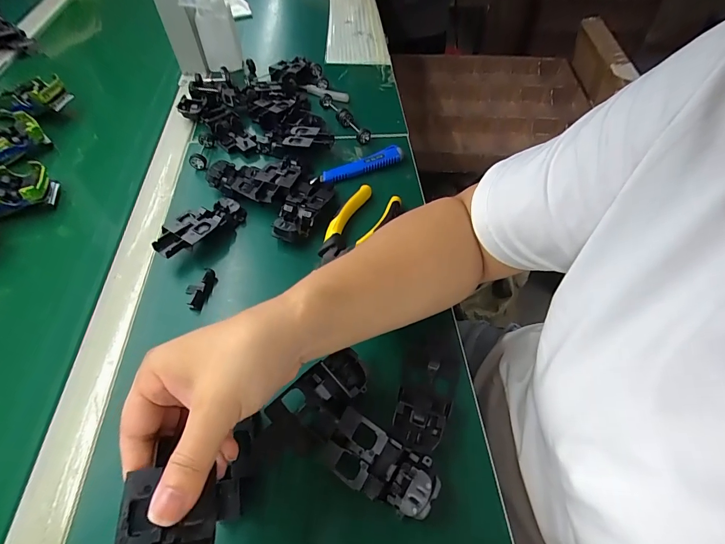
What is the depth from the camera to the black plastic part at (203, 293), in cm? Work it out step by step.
Opposite edges: (212, 269), (189, 309)
Real size across the line of sight ≈ 4.5 cm
Apparent size = √((212 − 189)² + (309 − 269)²) = 46 px
Focal length ≈ 380 px
Distance = focal length × real size / apparent size = 380 × 4.5 / 46 = 37.2 cm
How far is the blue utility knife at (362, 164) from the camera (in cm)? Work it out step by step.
Opposite edges: (309, 184), (401, 148)
Real size across the line of sight ≈ 12.2 cm
Apparent size = √((401 − 309)² + (184 − 148)²) = 99 px
Distance = focal length × real size / apparent size = 380 × 12.2 / 99 = 46.8 cm
